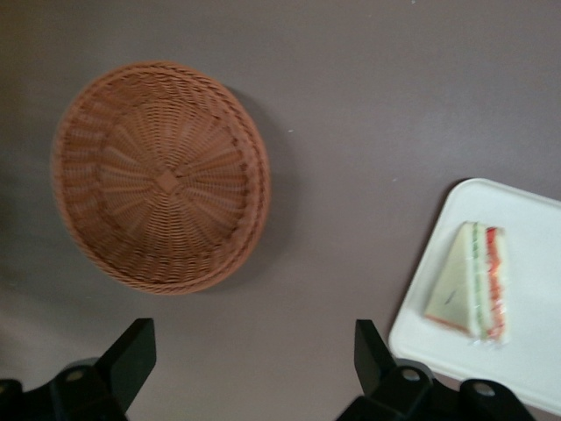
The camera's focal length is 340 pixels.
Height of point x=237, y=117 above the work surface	5.8 centimetres
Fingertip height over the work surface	30.5 centimetres
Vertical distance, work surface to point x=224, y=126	1.6 centimetres
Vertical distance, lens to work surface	45.3 centimetres
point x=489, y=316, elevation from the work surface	5.1 centimetres
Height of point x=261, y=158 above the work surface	5.6 centimetres
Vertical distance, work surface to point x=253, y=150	5.5 centimetres
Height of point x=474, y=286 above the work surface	2.1 centimetres
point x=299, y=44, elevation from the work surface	0.0 centimetres
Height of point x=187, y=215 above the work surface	1.6 centimetres
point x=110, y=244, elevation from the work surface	3.0 centimetres
